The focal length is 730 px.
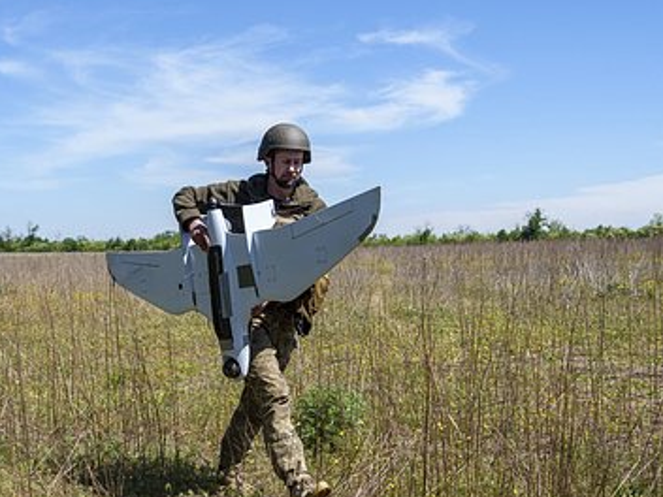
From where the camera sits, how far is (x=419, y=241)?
38751 mm

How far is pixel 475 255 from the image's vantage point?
74.1 feet

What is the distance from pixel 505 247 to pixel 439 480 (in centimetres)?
2020

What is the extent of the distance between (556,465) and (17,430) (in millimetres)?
3764

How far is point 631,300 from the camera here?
37.8 ft

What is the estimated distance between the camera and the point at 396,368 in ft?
22.1

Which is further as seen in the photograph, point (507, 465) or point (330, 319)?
point (330, 319)

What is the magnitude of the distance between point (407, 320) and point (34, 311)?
5.67m

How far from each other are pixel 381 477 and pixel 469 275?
11959 mm

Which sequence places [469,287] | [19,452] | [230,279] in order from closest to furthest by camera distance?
[230,279] < [19,452] < [469,287]

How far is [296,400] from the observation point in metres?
5.55

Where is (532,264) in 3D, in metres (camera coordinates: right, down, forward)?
(4.51, 0.39, 17.48)

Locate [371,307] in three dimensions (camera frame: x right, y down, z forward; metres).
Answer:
(0.57, 0.87, 10.85)

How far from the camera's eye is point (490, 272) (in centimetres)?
1629

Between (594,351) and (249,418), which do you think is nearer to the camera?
(249,418)

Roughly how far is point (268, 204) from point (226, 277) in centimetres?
49

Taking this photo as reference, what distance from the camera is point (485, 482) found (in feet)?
14.9

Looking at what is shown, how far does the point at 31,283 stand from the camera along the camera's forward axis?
14641mm

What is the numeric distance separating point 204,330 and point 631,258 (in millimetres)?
13002

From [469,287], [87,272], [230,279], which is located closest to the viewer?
[230,279]

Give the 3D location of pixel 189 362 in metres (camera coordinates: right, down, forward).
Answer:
(-1.59, 1.28, 8.04)

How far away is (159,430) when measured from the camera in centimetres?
480
